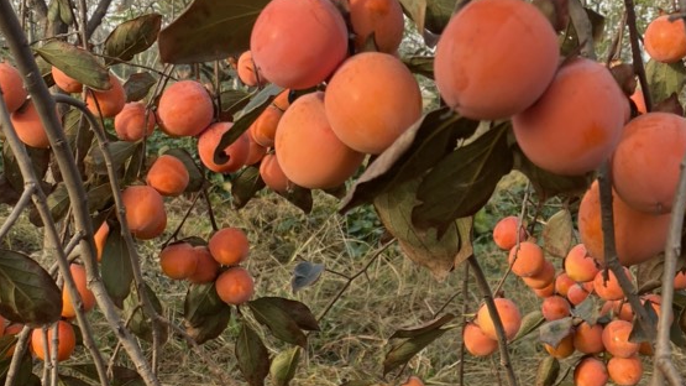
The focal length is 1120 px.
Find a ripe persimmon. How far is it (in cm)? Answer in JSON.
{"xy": [496, 57], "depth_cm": 46.2}
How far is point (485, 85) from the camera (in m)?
0.46
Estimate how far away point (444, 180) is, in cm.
53.3
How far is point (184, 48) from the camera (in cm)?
60.5
